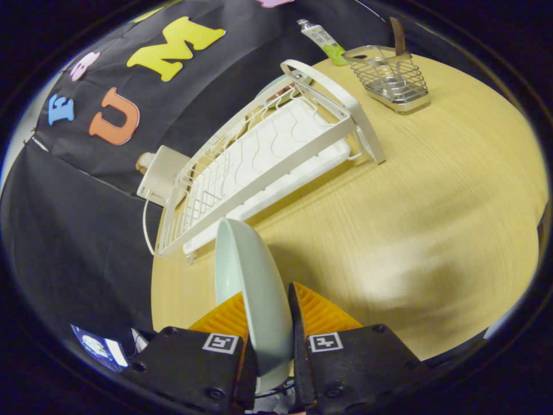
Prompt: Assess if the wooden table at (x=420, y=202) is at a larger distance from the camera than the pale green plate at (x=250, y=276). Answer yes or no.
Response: Yes

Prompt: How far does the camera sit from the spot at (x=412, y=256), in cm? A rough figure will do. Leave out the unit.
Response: 12

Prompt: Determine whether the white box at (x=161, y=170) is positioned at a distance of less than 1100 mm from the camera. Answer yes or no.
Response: Yes

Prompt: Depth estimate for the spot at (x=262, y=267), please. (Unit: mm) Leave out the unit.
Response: 103

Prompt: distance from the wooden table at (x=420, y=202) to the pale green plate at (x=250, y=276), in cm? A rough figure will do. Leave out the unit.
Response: 16

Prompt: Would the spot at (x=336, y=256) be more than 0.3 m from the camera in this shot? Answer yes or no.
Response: No

